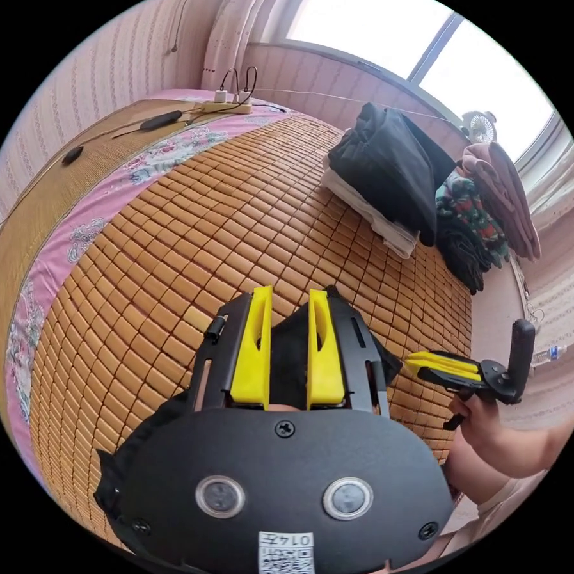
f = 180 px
I want to know how far the point at (401, 191) is from the camera. I need it in centimeters. Answer in JSON.
=> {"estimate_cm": 23.7}
In this image, which is closer: the point at (187, 381) or the point at (153, 198)? Answer in JSON.
=> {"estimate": "point at (187, 381)"}
From the camera's point of view, is the point at (249, 352) more than 20 centimetres away? Answer in JSON.
=> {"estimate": false}
How far off is the point at (385, 155) from whoever took this picture? I need it in centimeters. Answer in JSON.
=> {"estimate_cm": 21.5}
Could you check which is nearer to the camera, the point at (293, 271) or the point at (216, 175)? Answer in JSON.
=> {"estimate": "point at (293, 271)"}
Taking depth into account, what's the distance between the point at (216, 175) and the point at (293, 271)? I need it in centimeters. Answer in JSON.
=> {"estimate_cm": 25.9}
